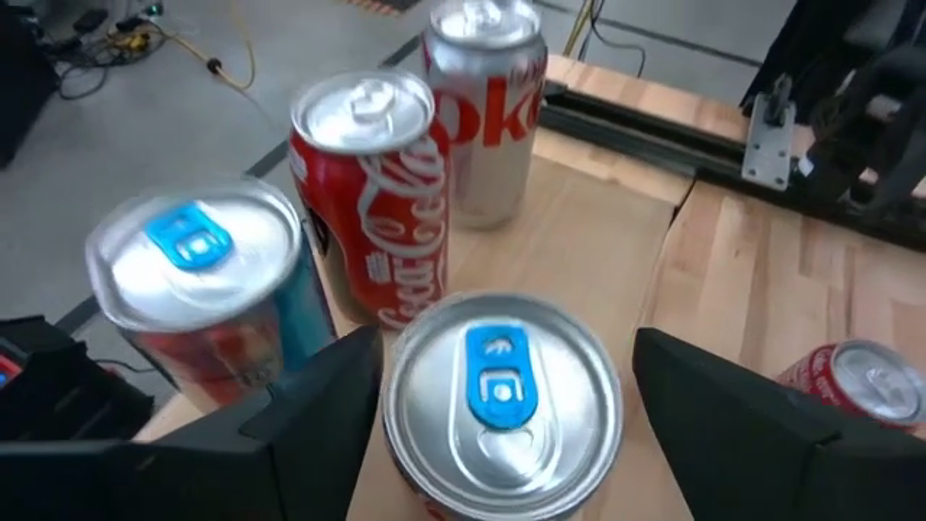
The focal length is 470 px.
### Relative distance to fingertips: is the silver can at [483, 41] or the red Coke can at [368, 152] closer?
The red Coke can.

